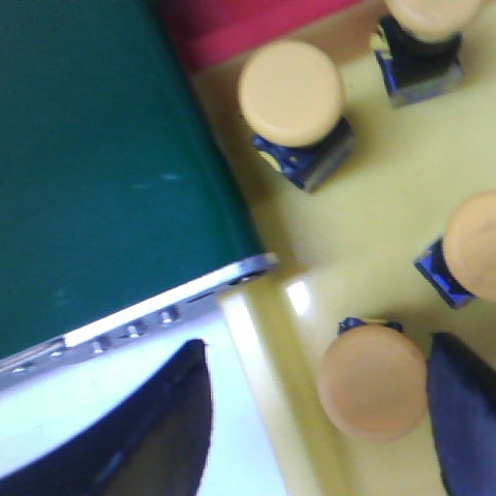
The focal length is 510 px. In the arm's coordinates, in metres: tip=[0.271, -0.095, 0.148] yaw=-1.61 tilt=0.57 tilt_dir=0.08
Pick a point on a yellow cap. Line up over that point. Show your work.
Yellow cap: at (372, 377)
Where the gripper would land: (342, 364)
Gap right in the image ~ 0.010 m
Gap up in the image ~ -0.005 m
Image right, in the arm's axes = (cos(yaw), sin(yaw)) = (cos(-1.61), sin(-1.61)) = (-0.039, -0.999)
Image up, in the arm's axes = (-sin(yaw), cos(yaw)) = (0.999, -0.039)
Move = gap right * image right + gap up * image up = 0.010 * (-0.039, -0.999) + (-0.005) * (0.999, -0.039) = (-0.005, -0.010) m
New position = tip + move = (0.271, -0.095) + (-0.005, -0.010) = (0.266, -0.105) m
Length of the move = sqrt((-0.005)**2 + (-0.010)**2) = 0.011 m
Already lined up (within 0.02 m)? 0.011 < 0.02, so yes
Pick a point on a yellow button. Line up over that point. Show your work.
Yellow button: at (289, 85)
Where the gripper would land: (342, 364)
Gap right in the image ~ -0.015 m
Gap up in the image ~ 0.098 m
Image right, in the arm's axes = (cos(yaw), sin(yaw)) = (cos(-1.61), sin(-1.61)) = (-0.039, -0.999)
Image up, in the arm's axes = (-sin(yaw), cos(yaw)) = (0.999, -0.039)
Move = gap right * image right + gap up * image up = -0.015 * (-0.039, -0.999) + 0.098 * (0.999, -0.039) = (0.098, 0.011) m
New position = tip + move = (0.271, -0.095) + (0.098, 0.011) = (0.369, -0.084) m
Length of the move = sqrt(0.098**2 + 0.011**2) = 0.099 m
Already lined up (within 0.02 m)? 0.099 >= 0.02, so no
